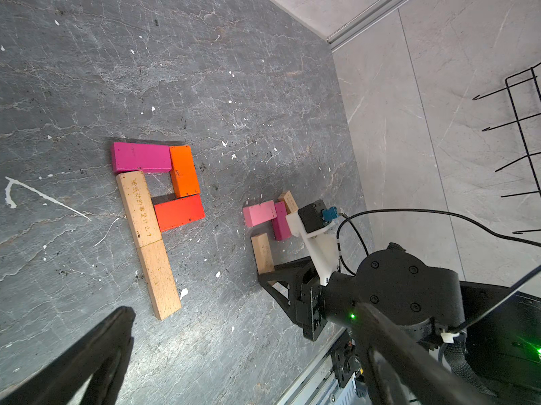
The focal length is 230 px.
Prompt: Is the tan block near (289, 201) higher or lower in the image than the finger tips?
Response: Higher.

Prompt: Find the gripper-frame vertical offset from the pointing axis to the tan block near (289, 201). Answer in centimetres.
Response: Down by 11.2cm.

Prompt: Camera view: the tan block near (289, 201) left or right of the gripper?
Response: Right.

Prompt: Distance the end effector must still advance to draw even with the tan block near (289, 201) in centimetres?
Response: 30.3cm.

